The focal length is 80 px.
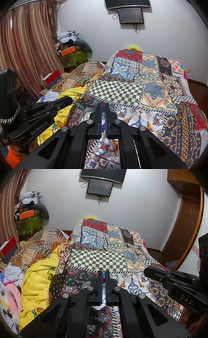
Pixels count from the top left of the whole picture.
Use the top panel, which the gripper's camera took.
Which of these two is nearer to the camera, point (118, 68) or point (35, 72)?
point (118, 68)

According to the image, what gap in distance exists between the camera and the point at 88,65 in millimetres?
1089

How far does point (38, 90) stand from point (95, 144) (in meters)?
1.661

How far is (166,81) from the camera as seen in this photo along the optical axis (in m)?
0.448

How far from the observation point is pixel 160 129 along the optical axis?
0.185 metres

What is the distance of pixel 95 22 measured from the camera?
3.890 ft

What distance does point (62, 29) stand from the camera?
1.496m

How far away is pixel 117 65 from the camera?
590 mm

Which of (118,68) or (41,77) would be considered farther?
(41,77)

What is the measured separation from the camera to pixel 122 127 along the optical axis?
0.227 feet

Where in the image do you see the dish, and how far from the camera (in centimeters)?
(85, 117), 26.8 centimeters

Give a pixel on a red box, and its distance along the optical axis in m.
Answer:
[51, 78], 1.002 m

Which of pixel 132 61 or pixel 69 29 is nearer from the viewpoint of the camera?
pixel 132 61

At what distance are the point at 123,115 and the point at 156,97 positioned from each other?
0.526 ft

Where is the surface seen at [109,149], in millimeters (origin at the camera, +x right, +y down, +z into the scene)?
(24, 186, 183)

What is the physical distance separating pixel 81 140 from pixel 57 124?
426mm

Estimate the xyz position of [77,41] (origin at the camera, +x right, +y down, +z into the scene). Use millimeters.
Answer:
(-464, -861, 1337)

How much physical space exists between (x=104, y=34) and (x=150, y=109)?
149.8 cm

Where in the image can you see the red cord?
[78, 99]

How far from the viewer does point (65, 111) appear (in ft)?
1.384
